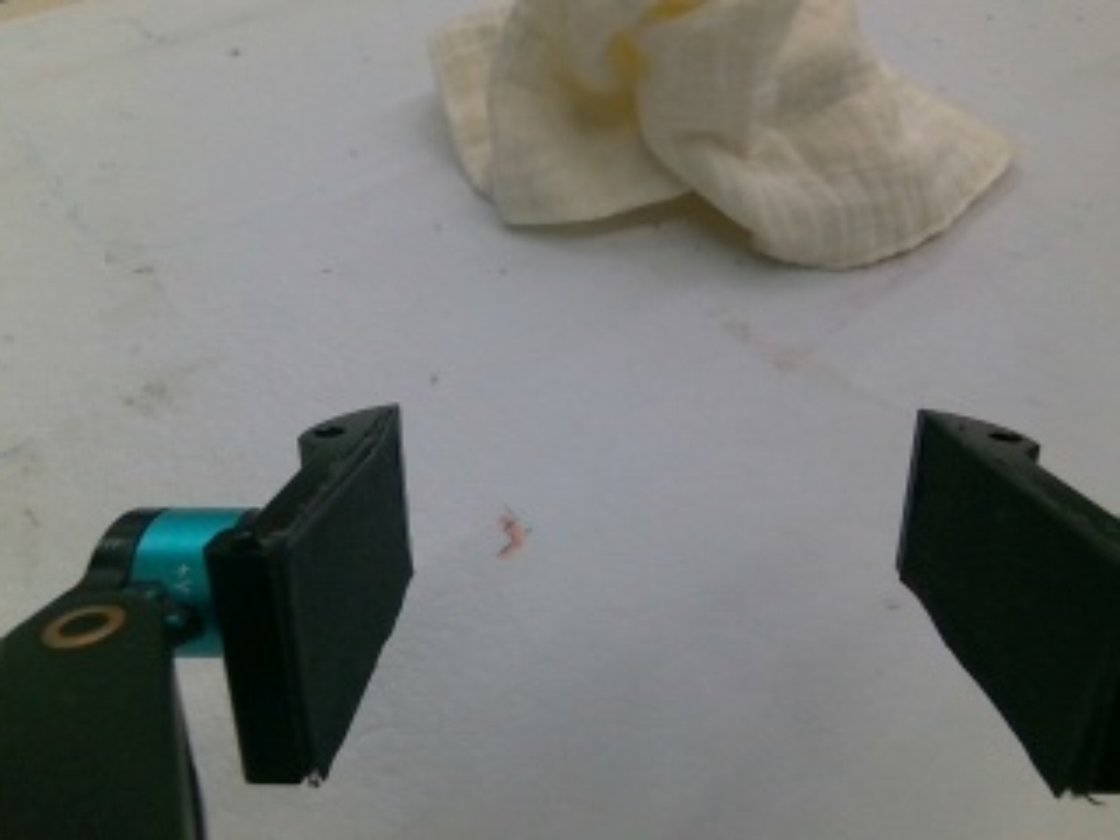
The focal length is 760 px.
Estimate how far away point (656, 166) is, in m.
0.24
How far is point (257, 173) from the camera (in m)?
0.27
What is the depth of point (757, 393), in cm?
20.9
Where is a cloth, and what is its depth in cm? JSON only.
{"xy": [624, 103], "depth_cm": 24.1}
